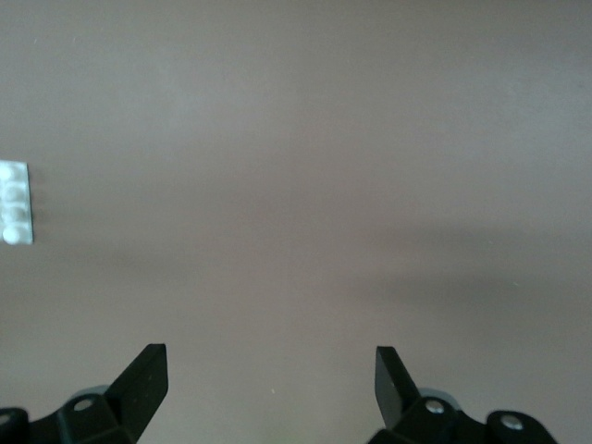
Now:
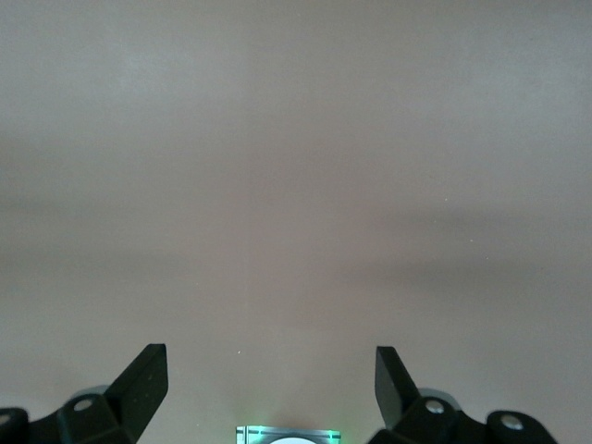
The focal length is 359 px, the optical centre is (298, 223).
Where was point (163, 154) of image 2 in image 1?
[208, 192]
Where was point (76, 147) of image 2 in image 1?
[123, 183]
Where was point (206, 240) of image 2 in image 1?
[246, 277]
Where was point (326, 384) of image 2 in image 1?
[362, 428]
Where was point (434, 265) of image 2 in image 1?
[478, 308]
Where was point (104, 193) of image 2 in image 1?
[147, 229]
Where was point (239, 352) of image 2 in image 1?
[274, 392]
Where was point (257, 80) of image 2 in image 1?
[305, 121]
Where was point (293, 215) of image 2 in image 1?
[335, 254]
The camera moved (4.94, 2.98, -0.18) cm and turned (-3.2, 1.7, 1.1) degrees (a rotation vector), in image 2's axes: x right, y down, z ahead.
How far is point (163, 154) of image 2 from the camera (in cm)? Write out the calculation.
In image 1: (208, 192)
Lens distortion: small
Corrected for the turn = (208, 192) rotated by (3.2, -1.7, -1.1) degrees = (195, 173)
Parallax in x = 195 − 163 = 32 px
Pixels from centre = 195 − 298 = -103 px
Depth = (focal length × move right − pixels from centre × move ahead) / parallax = (359 × 4.94 − (-103) × (-0.18)) / 32 = (1773.46 − 18.54) / 32 = 1754.92 / 32 = 54.8 cm
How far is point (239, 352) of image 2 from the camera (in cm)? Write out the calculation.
In image 1: (274, 392)
Lens distortion: small
Corrected for the turn = (274, 392) rotated by (3.2, -1.7, -1.1) degrees = (267, 369)
Parallax in x = 267 − 239 = 28 px
Pixels from centre = 267 − 298 = -31 px
Depth = (focal length × move right − pixels from centre × move ahead) / parallax = (359 × 4.94 − (-31) × (-0.18)) / 28 = (1773.46 − 5.58) / 28 = 1767.88 / 28 = 63.1 cm
